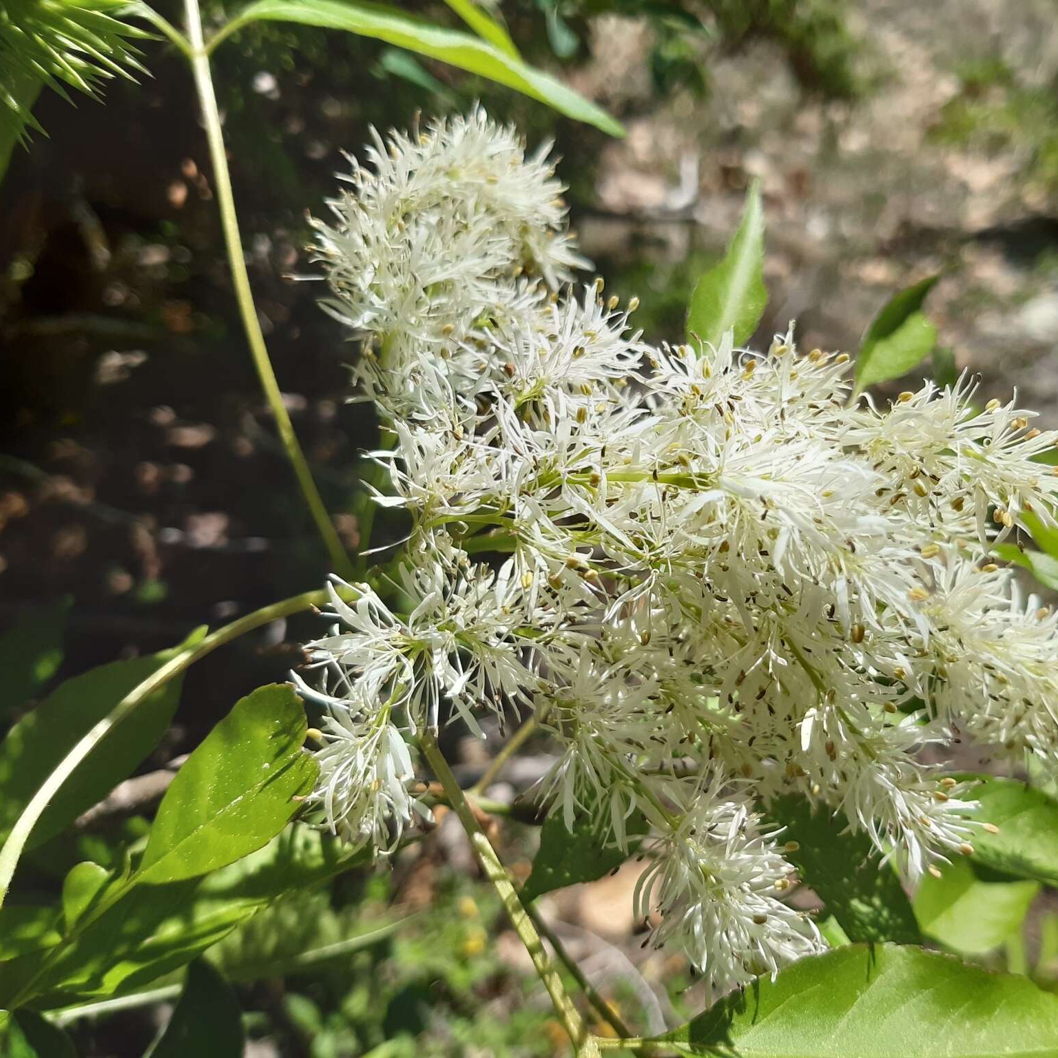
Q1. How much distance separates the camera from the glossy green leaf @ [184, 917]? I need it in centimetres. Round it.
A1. 16 cm

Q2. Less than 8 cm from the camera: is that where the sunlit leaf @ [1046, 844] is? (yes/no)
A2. No

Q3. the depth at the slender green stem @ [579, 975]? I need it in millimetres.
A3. 169 mm

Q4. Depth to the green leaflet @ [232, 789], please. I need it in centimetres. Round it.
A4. 13 cm

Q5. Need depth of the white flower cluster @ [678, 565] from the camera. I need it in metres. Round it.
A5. 0.13 m

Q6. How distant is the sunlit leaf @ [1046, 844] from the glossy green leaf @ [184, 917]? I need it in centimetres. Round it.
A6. 14 cm

